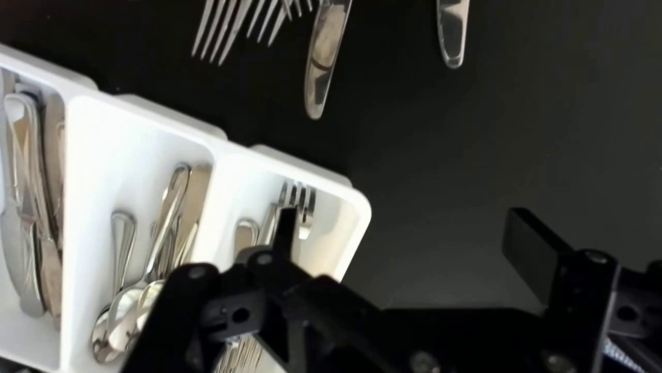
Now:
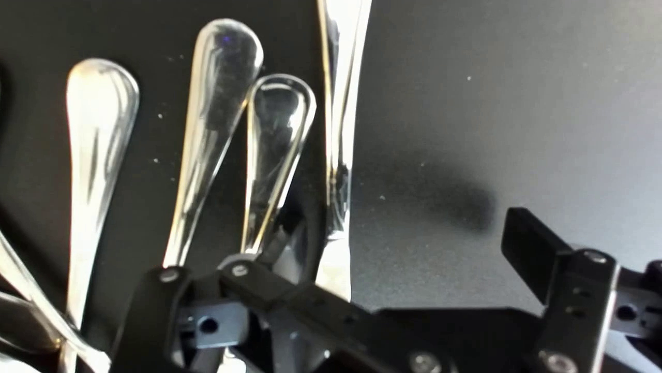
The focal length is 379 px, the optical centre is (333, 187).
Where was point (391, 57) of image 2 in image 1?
out of view
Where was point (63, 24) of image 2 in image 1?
out of view
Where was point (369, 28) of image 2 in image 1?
out of view
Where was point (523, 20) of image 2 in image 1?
out of view
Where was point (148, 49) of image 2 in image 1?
out of view
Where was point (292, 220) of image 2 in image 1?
moved
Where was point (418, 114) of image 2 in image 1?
out of view
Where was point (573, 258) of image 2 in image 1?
on the gripper
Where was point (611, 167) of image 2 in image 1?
out of view
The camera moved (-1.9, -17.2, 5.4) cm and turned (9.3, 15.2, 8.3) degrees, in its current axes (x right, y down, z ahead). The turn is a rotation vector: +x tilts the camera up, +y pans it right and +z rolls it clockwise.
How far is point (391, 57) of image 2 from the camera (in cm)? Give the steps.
Match in image 1: out of view, so can't triangulate
Depth ~ 13.9 cm
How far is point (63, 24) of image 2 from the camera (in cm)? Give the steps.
Match in image 1: out of view, so can't triangulate
Depth ~ 11.8 cm
